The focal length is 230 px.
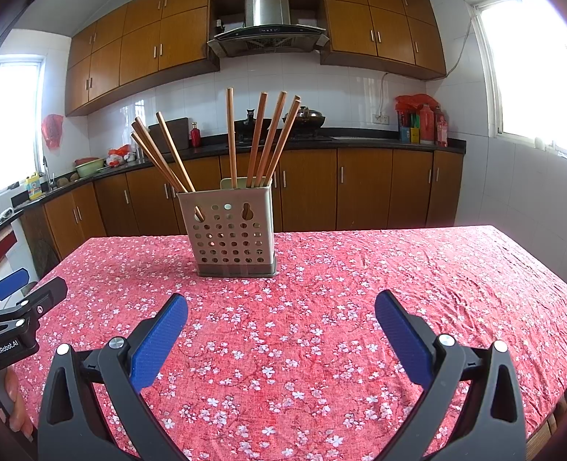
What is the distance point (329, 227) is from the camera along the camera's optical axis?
159.6cm

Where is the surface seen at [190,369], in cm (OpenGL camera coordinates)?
(-9.8, -14.7, -19.1)

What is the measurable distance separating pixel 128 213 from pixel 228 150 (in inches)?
36.98

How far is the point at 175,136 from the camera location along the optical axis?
1.707 m

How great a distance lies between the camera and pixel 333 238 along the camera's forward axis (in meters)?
0.456

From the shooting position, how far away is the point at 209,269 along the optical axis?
1.142 feet

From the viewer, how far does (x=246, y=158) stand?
4.467 feet

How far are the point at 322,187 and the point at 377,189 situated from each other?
0.405m

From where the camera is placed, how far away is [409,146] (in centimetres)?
135.4

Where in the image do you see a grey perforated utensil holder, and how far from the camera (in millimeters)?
(233, 231), 314 millimeters

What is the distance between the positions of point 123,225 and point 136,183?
0.397 m

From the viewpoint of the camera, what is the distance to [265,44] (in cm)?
130.3

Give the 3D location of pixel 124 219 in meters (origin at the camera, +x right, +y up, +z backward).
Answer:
(-1.264, 0.083, -1.473)

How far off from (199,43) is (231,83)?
20.18 inches

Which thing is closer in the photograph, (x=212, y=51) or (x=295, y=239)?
(x=295, y=239)

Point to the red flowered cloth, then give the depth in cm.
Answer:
(319, 321), 25.7 cm

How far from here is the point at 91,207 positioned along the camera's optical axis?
1317 millimetres

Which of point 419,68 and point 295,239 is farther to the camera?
point 419,68

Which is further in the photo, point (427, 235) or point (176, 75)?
point (176, 75)
